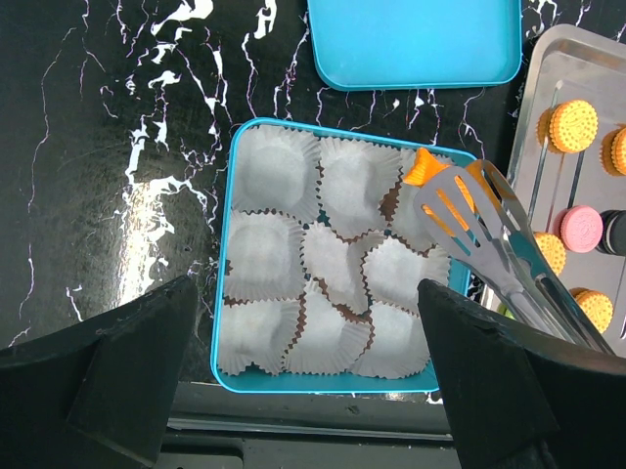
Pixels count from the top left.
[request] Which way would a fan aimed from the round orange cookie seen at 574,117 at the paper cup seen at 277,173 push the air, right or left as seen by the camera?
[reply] left
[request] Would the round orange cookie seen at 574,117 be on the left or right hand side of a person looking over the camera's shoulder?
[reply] right
